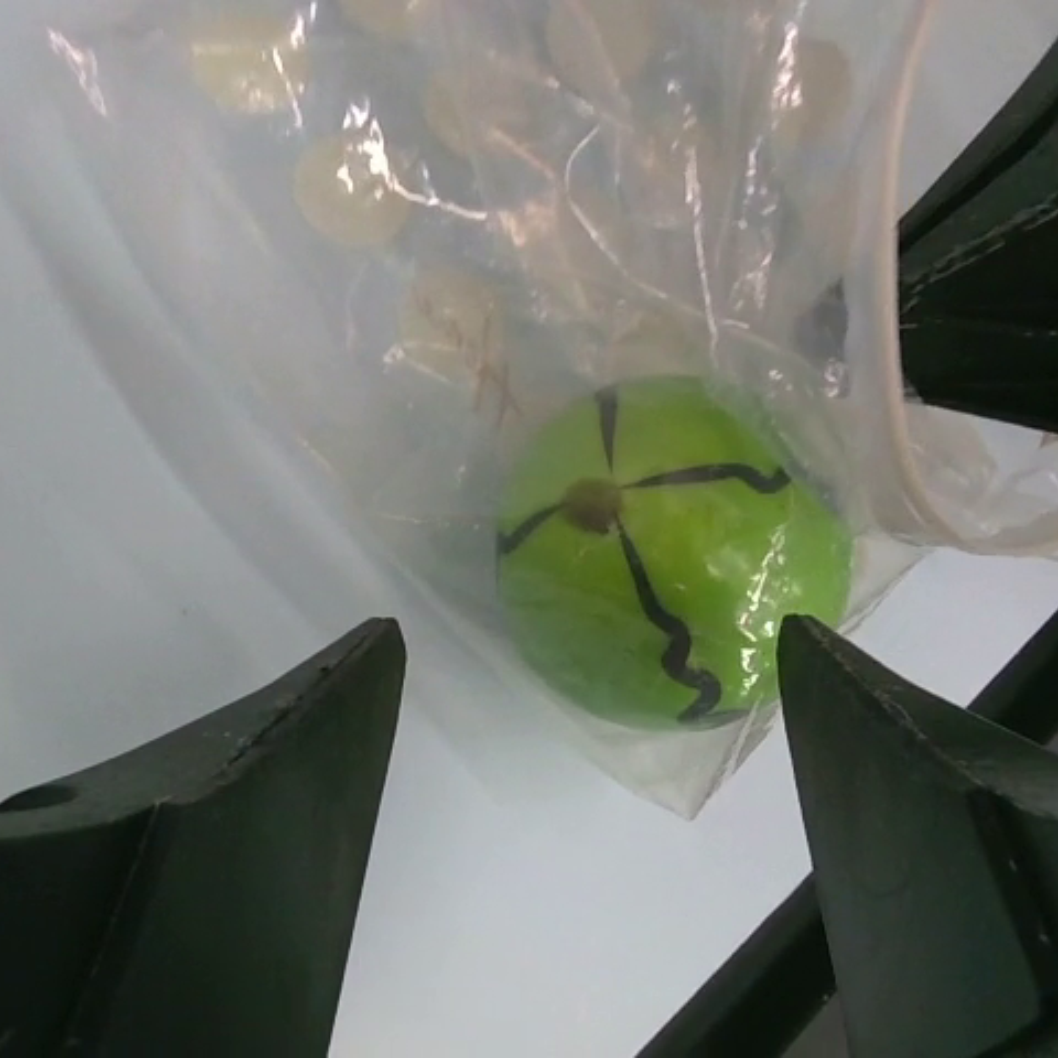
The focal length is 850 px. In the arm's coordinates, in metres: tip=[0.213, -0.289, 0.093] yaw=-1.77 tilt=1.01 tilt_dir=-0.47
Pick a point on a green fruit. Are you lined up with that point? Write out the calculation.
Green fruit: at (668, 552)
Where the gripper would land if it went straight down: (539, 629)
Error right in the picture ≈ 0.019 m
Error up in the picture ≈ 0.014 m
Picture right, in the arm's axes = (cos(yaw), sin(yaw)) = (cos(-1.77), sin(-1.77)) = (-0.198, -0.980)
Picture up, in the arm's axes = (-sin(yaw), cos(yaw)) = (0.980, -0.198)
Move = error right × picture right + error up × picture up = 0.019 × (-0.198, -0.980) + 0.014 × (0.980, -0.198) = (0.010, -0.021) m
Target = tip + move = (0.213, -0.289) + (0.010, -0.021) = (0.223, -0.310) m
Distance to move = √(0.010² + (-0.021)²) = 0.023 m
Lined up (within 0.02 m)? 0.023 ≥ 0.02, so no
